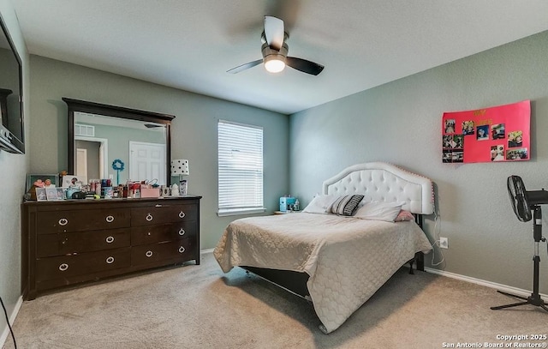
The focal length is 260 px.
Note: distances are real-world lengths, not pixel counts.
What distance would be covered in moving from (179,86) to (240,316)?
3.13 m

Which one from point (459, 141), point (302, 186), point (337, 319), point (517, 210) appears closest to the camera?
point (337, 319)

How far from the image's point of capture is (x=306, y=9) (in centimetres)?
210

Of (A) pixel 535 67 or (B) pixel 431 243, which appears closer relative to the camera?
(A) pixel 535 67

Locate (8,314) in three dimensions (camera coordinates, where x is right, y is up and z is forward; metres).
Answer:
(-2.00, -1.05, 1.98)

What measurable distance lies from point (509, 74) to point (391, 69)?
112 cm

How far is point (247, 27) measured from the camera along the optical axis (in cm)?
235

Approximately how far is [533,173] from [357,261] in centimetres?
197

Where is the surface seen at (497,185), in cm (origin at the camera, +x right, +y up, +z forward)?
(232, -12, 271)

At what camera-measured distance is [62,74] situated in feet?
9.96

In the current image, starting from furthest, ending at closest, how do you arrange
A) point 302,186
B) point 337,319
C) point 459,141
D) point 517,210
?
point 302,186
point 459,141
point 517,210
point 337,319

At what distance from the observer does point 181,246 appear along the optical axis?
3.39 metres

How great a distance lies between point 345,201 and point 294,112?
2.36m

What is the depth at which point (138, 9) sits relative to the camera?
213 centimetres

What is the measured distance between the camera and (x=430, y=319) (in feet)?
6.86

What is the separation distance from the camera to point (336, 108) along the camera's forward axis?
436cm

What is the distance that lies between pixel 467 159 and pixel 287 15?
2450mm

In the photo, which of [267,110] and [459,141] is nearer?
[459,141]

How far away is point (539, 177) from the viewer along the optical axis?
2.49m

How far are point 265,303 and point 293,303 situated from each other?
0.25 m

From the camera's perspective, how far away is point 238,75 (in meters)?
3.38

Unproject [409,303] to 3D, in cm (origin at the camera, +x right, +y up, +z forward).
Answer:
(122, -116, 236)

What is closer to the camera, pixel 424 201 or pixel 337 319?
pixel 337 319
